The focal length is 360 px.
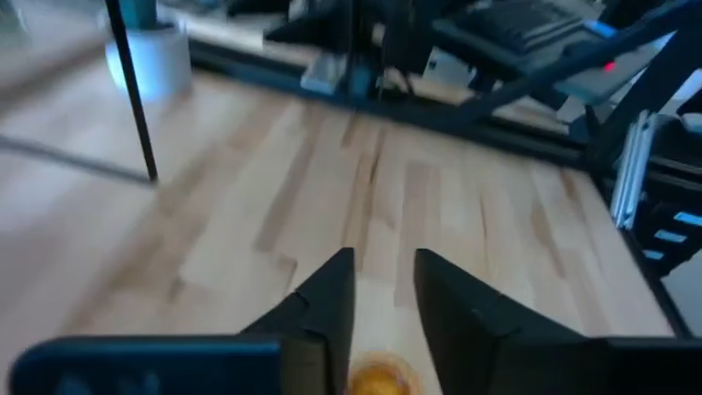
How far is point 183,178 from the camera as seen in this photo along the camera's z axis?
0.333 m

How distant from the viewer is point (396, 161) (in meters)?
0.436

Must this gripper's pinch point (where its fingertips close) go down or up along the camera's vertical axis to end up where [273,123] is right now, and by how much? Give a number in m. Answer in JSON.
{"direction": "up", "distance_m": 0.113}

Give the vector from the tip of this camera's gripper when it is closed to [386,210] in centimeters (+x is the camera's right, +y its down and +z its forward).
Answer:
(2.4, -1.0, 26.1)

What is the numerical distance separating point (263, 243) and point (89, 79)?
0.302 meters

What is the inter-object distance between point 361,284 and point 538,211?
26.1 centimetres

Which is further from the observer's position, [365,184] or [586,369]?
[365,184]

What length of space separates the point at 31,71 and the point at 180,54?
0.510 ft

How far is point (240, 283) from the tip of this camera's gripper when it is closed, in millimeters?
195

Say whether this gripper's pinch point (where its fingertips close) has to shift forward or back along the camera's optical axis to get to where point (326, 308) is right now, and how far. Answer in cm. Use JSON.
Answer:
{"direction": "back", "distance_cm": 4.2}

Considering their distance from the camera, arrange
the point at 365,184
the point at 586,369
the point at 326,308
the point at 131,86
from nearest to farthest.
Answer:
1. the point at 586,369
2. the point at 326,308
3. the point at 131,86
4. the point at 365,184

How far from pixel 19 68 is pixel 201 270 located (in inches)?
13.30

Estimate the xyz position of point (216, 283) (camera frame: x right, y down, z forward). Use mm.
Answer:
(-104, 63, 268)

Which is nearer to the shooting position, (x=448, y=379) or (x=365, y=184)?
(x=448, y=379)

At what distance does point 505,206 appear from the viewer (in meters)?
0.421

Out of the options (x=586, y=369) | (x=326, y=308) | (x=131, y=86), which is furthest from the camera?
(x=131, y=86)

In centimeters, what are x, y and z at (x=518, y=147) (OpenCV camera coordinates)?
(23.7, -7.7, 51.1)

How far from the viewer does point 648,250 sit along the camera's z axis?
57.3 centimetres

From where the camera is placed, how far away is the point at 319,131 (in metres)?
0.442

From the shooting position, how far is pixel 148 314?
9.47 inches

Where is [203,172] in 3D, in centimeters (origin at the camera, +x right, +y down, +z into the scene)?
(-14.7, -2.8, 34.5)

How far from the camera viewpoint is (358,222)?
349 millimetres

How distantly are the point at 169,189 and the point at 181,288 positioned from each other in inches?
4.14

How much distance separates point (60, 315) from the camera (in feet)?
0.744

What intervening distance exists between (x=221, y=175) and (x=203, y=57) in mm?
225

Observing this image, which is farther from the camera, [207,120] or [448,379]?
[207,120]

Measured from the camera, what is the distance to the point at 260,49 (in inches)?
20.99
